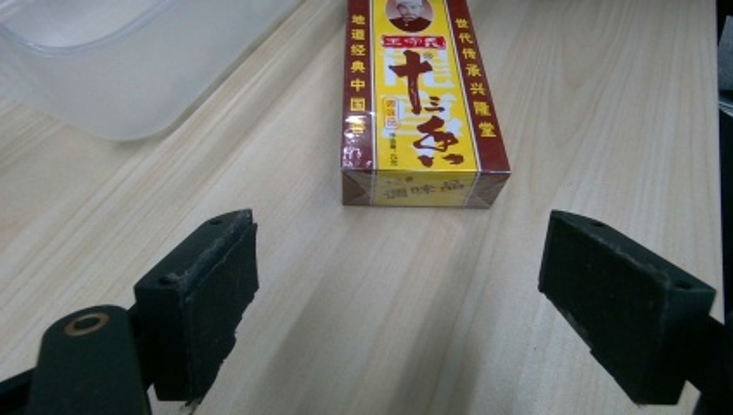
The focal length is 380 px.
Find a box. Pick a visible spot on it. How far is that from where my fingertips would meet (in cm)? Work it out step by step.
Where the fingertips would meet: pixel (398, 232), depth ≈ 11.4 cm
Box: pixel (424, 154), depth ≈ 13.2 cm
Ahead = object depth - fingertip depth = 13.2 - 11.4 = 1.8 cm
Right of the fingertips ≈ 1.1 cm
Down from the fingertips ≈ -2.6 cm
Straight-line distance = √(ahead² + right² + down²) = √(1.8² + 1.1² + (-2.6)²) = 3.3 cm
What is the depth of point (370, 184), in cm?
13.5
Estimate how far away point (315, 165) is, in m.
0.158
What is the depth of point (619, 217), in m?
0.152
